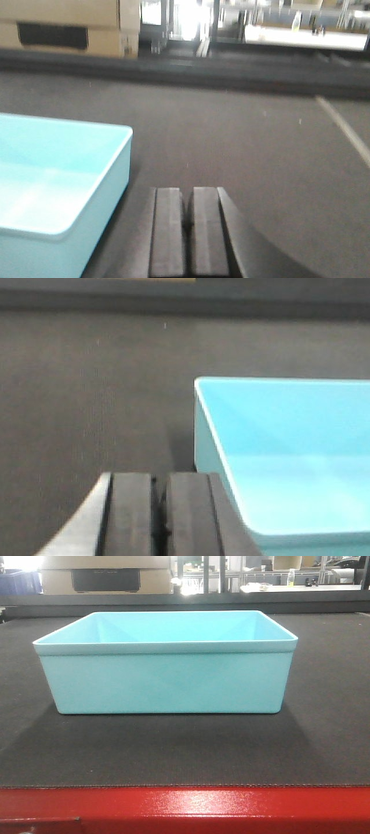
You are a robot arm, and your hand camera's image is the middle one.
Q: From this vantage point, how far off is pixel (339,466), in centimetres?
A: ~57.4 cm
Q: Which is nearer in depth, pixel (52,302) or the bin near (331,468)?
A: the bin near (331,468)
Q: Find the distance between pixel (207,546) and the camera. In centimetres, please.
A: ~8.9 cm
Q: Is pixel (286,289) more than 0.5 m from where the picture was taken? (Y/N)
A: Y
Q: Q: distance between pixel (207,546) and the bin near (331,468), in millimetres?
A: ~509 mm
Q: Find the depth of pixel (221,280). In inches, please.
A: ~42.1 in
